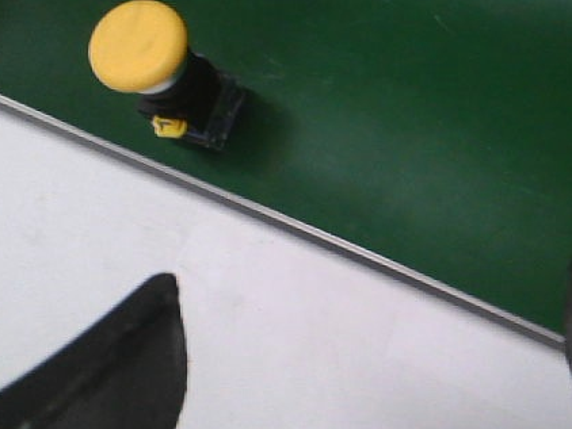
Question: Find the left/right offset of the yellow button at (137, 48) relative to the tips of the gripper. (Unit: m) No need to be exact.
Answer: left: 0.09

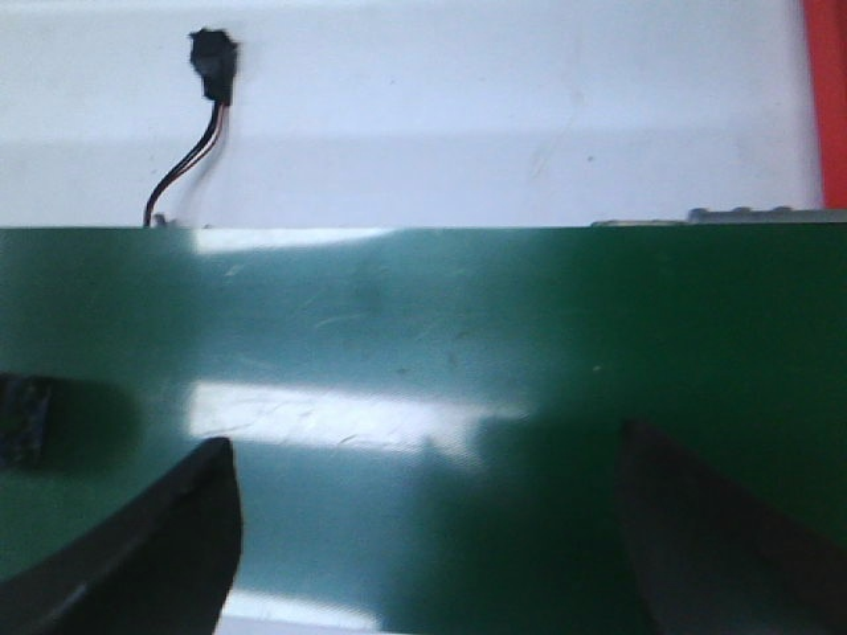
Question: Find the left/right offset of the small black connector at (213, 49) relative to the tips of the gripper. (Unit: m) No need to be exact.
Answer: left: 0.11

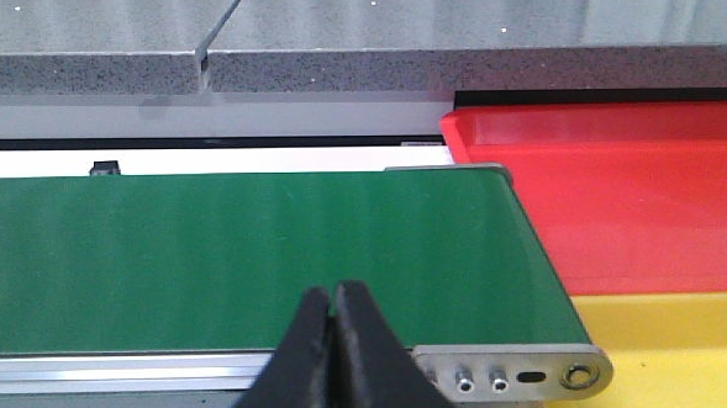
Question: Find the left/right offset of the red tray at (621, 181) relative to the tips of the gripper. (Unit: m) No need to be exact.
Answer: right: 0.23

